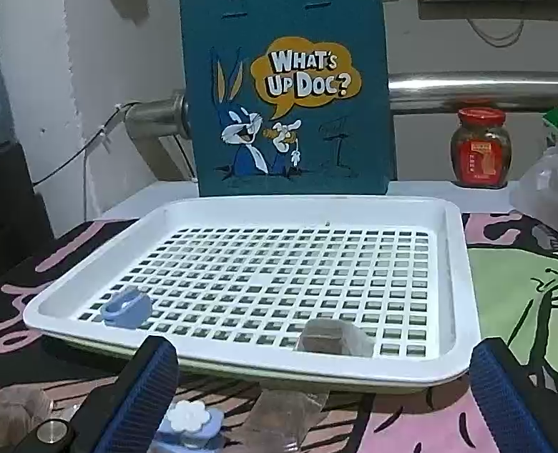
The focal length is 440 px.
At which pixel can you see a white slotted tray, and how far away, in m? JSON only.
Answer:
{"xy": [455, 302], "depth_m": 0.246}

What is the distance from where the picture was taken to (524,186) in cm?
40.5

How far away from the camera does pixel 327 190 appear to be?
0.56m

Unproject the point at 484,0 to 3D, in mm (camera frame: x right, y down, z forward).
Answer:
(718, -816, 1297)

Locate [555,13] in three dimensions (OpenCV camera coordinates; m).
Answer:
(1.014, -0.808, 1.263)

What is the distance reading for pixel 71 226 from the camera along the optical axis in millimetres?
675

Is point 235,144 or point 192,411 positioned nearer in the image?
point 192,411

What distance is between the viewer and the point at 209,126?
1.899 ft

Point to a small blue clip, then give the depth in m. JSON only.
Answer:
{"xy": [124, 304], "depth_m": 0.309}

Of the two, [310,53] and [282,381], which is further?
[310,53]

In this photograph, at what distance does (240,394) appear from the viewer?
0.819 ft

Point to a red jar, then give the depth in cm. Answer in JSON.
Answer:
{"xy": [481, 148], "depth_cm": 51.0}

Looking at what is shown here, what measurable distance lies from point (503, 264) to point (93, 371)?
33.9 cm

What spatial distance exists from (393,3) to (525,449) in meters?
1.68

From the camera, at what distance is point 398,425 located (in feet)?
0.69

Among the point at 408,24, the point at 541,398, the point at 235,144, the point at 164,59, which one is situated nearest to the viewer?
the point at 541,398

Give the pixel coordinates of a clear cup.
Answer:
(333, 338)

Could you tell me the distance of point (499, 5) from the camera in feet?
4.36

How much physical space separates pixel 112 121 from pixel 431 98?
496 mm

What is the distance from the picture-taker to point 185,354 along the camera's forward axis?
233mm

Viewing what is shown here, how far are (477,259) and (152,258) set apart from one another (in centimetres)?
30.6
